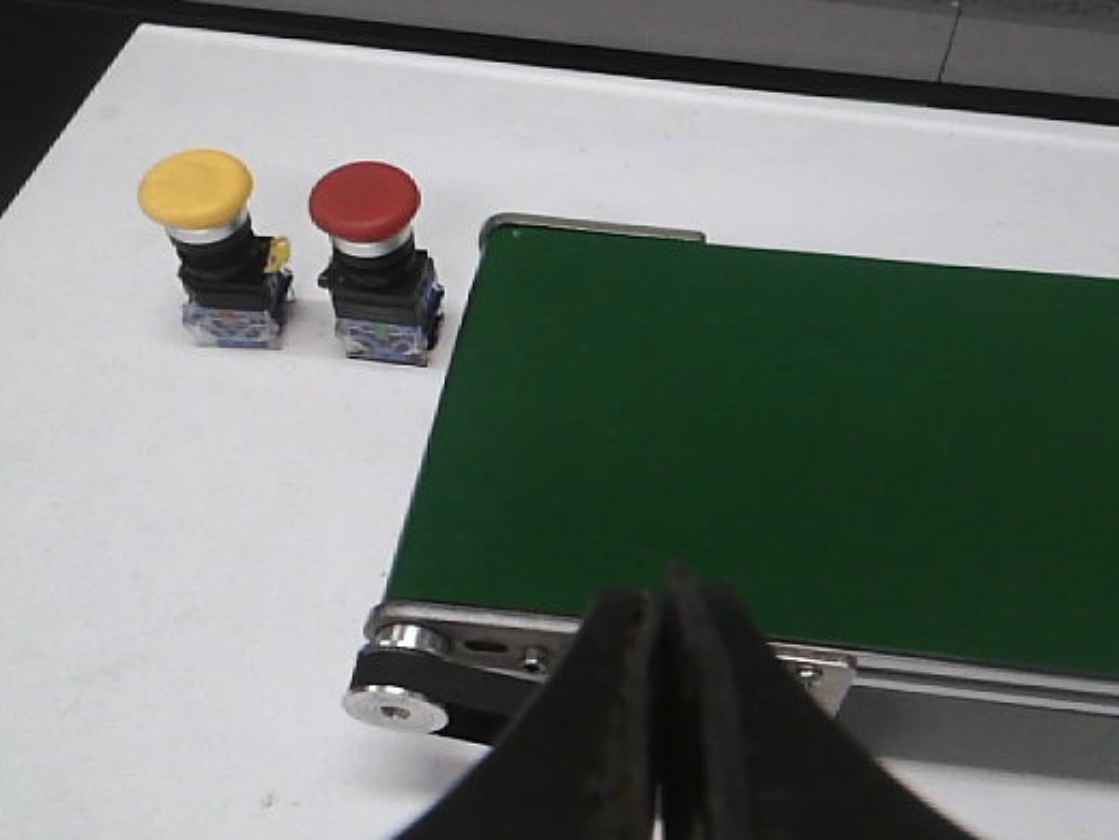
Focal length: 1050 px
Q1. If this photo were mirrored by mistake, on which side of the yellow button at (194, 187) would the red button at (366, 203) appear, left or right?
A1. Left

Q2. Turn the picture a full 360 degrees. Is the yellow button at (194, 187) now to the left or right of the red button at (366, 203)?
A2. Left

